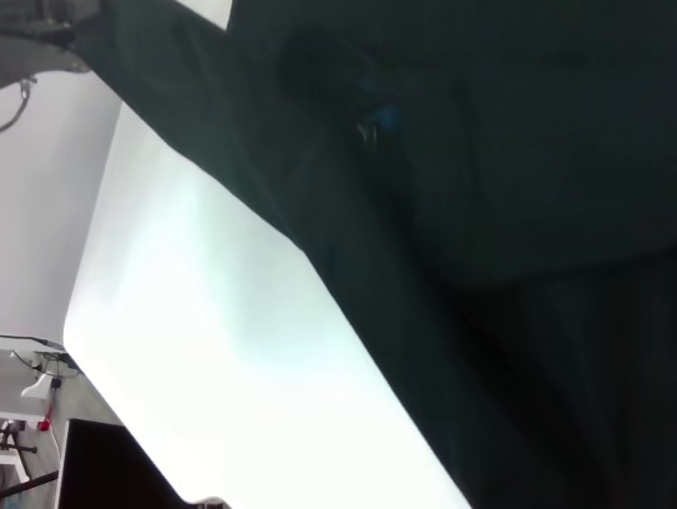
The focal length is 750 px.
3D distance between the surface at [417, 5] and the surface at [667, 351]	22.4 centimeters.
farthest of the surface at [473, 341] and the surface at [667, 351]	The surface at [473, 341].
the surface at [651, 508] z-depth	23.2 centimeters.
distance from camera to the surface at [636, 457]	23.9 centimeters.
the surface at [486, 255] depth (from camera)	30.8 centimeters.
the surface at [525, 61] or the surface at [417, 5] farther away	The surface at [417, 5].
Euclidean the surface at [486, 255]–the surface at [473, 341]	3.6 centimeters.
